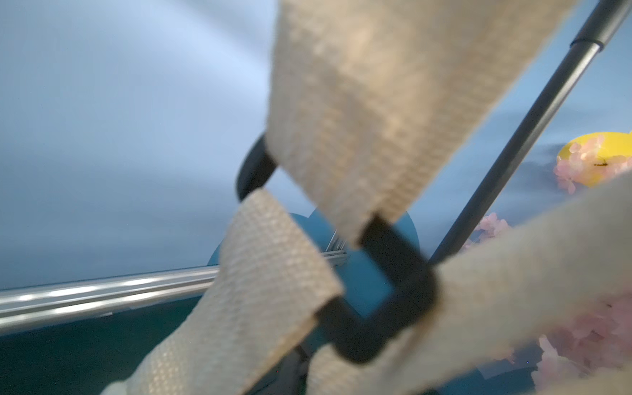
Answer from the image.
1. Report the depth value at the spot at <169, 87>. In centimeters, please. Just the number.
29.4
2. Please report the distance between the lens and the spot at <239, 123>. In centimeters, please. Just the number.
37.6
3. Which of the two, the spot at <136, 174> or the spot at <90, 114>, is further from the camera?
spot at <136, 174>
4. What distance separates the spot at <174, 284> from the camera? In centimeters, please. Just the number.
37.7
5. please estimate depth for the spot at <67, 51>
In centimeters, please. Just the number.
22.6
